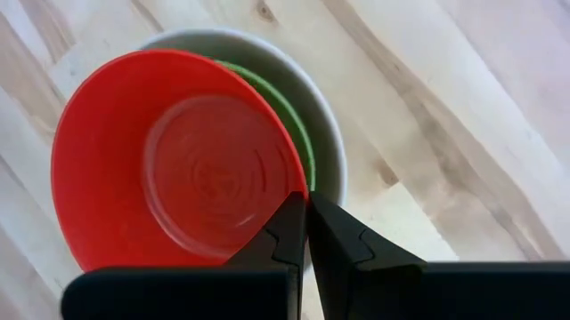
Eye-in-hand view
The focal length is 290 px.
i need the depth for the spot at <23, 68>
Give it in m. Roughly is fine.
Close to 0.24 m.
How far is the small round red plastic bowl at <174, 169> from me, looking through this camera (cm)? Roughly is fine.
The camera is 15 cm from the small round red plastic bowl at <174, 169>.
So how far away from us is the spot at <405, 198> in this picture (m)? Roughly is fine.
0.21 m from the camera.
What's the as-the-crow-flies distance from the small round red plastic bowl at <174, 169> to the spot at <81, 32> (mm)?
I'd say 171 mm.
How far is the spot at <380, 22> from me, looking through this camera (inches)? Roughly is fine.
That's 8 in.
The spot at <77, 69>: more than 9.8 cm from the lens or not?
Yes
